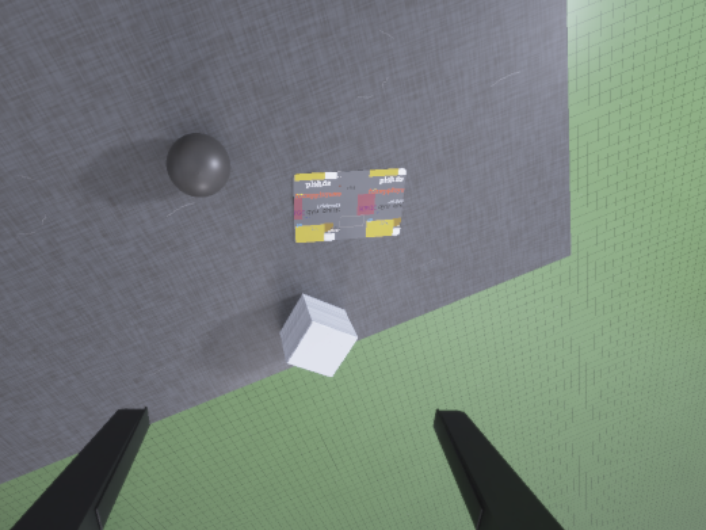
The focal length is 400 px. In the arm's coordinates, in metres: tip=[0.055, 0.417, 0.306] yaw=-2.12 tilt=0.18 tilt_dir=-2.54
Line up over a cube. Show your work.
Cube: at (317, 336)
Going straight down, the gripper lands at: (248, 189)
Offset right in the picture ≈ 0.047 m
Offset up in the picture ≈ -0.103 m
Picture right, in the arm's axes = (cos(yaw), sin(yaw)) = (cos(-2.12), sin(-2.12)) = (-0.522, -0.853)
Picture up, in the arm's axes = (-sin(yaw), cos(yaw)) = (0.853, -0.522)
Move = offset right · picture right + offset up · picture up = 0.047 · (-0.522, -0.853) + (-0.103) · (0.853, -0.522) = (-0.112, 0.014) m
Goal = tip + move = (0.055, 0.417) + (-0.112, 0.014) = (-0.057, 0.431) m
Length of the move = √((-0.112)² + 0.014²) = 0.113 m
Lined up before the move (within 0.02 m)? 0.113 ≥ 0.02, so no
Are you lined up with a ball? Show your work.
Ball: at (198, 164)
Going straight down, the gripper lands at: (248, 189)
Offset right in the picture ≈ -0.030 m
Offset up in the picture ≈ 0.028 m
Picture right, in the arm's axes = (cos(yaw), sin(yaw)) = (cos(-2.12), sin(-2.12)) = (-0.522, -0.853)
Picture up, in the arm's axes = (-sin(yaw), cos(yaw)) = (0.853, -0.522)
Move = offset right · picture right + offset up · picture up = -0.030 · (-0.522, -0.853) + 0.028 · (0.853, -0.522) = (0.040, 0.011) m
Goal = tip + move = (0.055, 0.417) + (0.040, 0.011) = (0.095, 0.428) m
Length of the move = √(0.040² + 0.011²) = 0.041 m
Lined up (within 0.02 m)? 0.041 ≥ 0.02, so no
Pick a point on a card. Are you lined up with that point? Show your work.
Card: at (347, 204)
Going straight down, the gripper lands at: (248, 189)
Offset right in the picture ≈ 0.075 m
Offset up in the picture ≈ -0.013 m
Picture right, in the arm's axes = (cos(yaw), sin(yaw)) = (cos(-2.12), sin(-2.12)) = (-0.522, -0.853)
Picture up, in the arm's axes = (-sin(yaw), cos(yaw)) = (0.853, -0.522)
Move = offset right · picture right + offset up · picture up = 0.075 · (-0.522, -0.853) + (-0.013) · (0.853, -0.522) = (-0.050, -0.057) m
Goal = tip + move = (0.055, 0.417) + (-0.050, -0.057) = (0.005, 0.360) m
Length of the move = √((-0.050)² + (-0.057)²) = 0.076 m
Lined up (within 0.02 m)? 0.076 ≥ 0.02, so no
